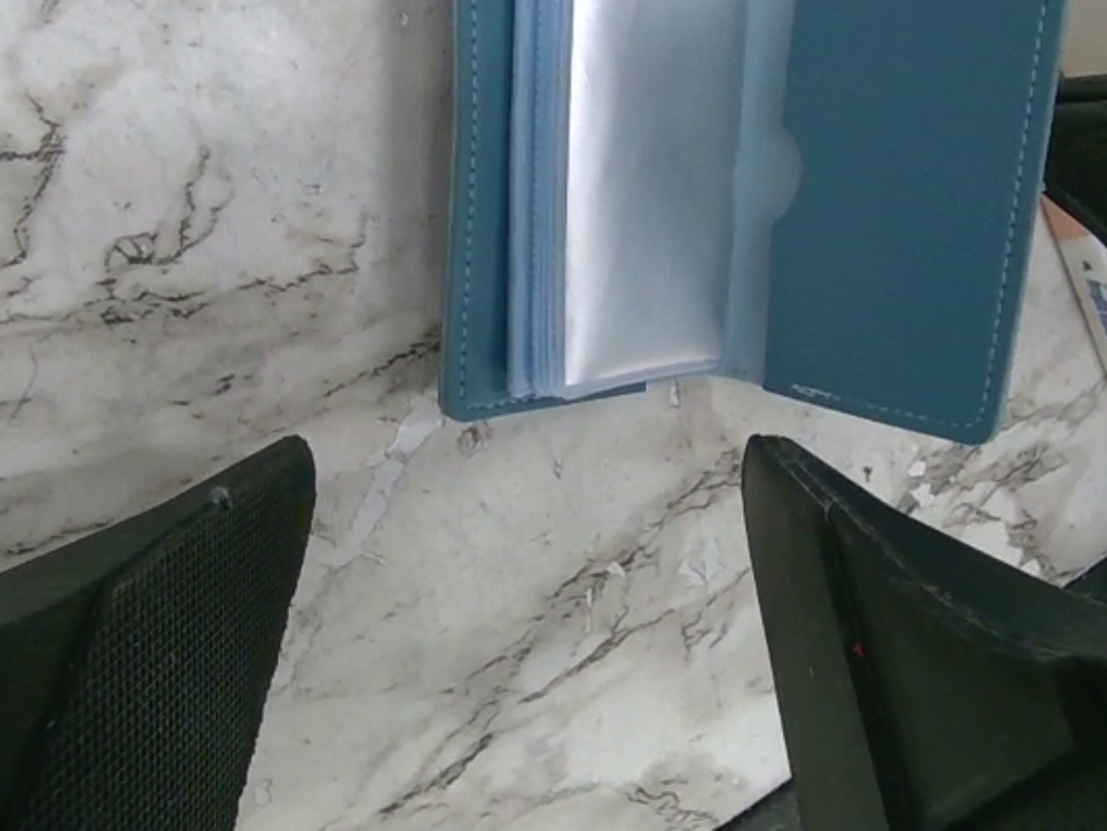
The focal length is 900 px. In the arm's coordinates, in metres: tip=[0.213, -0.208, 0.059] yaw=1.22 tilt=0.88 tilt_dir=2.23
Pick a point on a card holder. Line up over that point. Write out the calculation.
Card holder: pixel (748, 123)
Going straight down, the gripper lands at: (407, 398)
Error right in the picture ≈ 0.075 m
Error up in the picture ≈ 0.059 m
Picture right, in the arm's axes = (cos(yaw), sin(yaw)) = (cos(1.22), sin(1.22)) = (0.344, 0.939)
Picture up, in the arm's axes = (-sin(yaw), cos(yaw)) = (-0.939, 0.344)
Move = error right × picture right + error up × picture up = 0.075 × (0.344, 0.939) + 0.059 × (-0.939, 0.344) = (-0.030, 0.091) m
New position = tip + move = (0.213, -0.208) + (-0.030, 0.091) = (0.183, -0.117) m
Length of the move = √((-0.030)² + 0.091²) = 0.096 m
Lined up before moving (within 0.02 m)? 0.096 ≥ 0.02, so no
